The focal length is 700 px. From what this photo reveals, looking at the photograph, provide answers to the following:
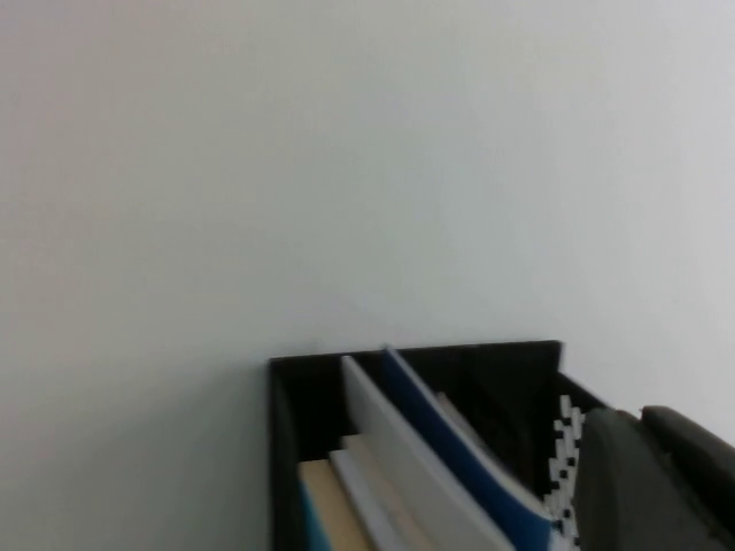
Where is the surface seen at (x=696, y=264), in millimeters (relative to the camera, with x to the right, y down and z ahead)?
(297, -16, 641)

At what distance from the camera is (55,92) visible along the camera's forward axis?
0.45 metres

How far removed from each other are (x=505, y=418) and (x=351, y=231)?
18.3 centimetres

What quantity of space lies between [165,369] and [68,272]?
0.10 m

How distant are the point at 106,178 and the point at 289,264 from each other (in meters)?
0.14

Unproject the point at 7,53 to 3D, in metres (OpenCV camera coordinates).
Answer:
(-0.225, -0.142, 0.437)

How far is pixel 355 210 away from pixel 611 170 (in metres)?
0.23

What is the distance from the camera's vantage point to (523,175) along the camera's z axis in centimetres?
56.9

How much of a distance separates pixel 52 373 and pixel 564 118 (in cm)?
43.2

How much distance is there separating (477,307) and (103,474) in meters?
0.31

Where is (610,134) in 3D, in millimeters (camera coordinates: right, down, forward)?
(200, -123, 585)

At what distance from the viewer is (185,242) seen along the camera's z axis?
495 mm

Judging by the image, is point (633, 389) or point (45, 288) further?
point (633, 389)

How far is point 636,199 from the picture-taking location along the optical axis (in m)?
0.61

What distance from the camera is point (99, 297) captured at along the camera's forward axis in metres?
0.48

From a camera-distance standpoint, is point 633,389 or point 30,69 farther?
point 633,389

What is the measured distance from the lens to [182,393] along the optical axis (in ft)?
1.70

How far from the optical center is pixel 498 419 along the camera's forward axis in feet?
1.75

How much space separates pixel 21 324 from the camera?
1.539 feet

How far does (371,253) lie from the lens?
542 mm
